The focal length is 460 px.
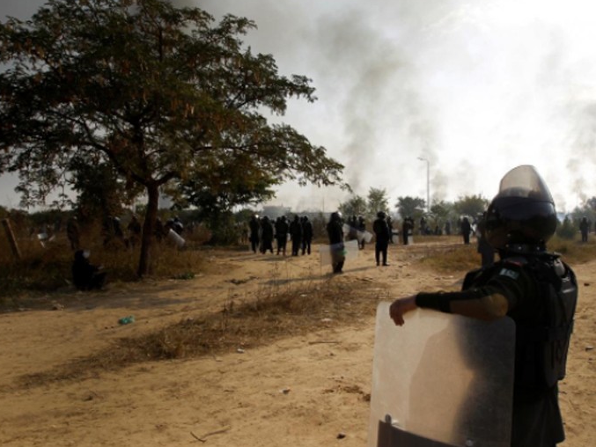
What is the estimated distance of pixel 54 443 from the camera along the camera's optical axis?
3.31 meters

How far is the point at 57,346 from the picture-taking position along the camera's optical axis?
605 cm

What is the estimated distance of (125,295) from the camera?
9750mm

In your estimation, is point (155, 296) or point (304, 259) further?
point (304, 259)

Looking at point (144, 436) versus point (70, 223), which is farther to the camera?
point (70, 223)

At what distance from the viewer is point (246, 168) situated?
11.8 metres

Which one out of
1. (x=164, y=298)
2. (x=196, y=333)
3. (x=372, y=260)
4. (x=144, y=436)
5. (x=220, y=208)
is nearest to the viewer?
(x=144, y=436)

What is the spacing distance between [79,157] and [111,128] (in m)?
1.14

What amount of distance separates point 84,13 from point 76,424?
29.0 ft

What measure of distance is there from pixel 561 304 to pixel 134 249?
13.1 m

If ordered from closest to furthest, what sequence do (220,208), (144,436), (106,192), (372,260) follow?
(144,436), (106,192), (372,260), (220,208)

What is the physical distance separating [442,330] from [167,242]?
16.3 meters

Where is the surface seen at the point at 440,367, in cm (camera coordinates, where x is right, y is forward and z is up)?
(51, 165, -52)

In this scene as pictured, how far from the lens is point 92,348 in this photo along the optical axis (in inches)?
232

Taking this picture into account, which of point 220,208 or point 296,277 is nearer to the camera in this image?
point 296,277

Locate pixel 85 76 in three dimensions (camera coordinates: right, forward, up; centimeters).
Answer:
(-410, 898, 283)

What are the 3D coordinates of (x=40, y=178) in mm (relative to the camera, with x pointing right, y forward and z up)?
(-5895, 10630, 1034)

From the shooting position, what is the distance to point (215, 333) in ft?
20.3

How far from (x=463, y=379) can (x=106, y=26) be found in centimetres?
1006

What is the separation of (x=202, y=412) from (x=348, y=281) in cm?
771

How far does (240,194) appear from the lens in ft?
87.9

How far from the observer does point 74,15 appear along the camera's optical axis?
9534 millimetres

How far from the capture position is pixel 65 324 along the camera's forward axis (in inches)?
286
